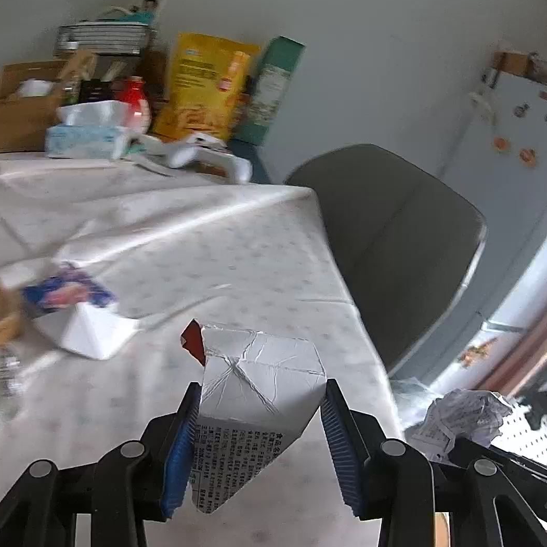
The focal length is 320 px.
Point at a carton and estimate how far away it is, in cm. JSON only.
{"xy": [256, 387], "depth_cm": 11.0}
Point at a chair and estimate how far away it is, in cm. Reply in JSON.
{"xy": [407, 246], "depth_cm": 57.0}
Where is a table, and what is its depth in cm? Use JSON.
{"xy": [209, 246], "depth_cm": 35.9}
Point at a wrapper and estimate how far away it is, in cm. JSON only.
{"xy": [79, 314], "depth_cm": 18.5}
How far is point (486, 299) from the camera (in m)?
0.860
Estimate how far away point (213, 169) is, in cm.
52.9
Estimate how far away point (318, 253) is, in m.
0.439
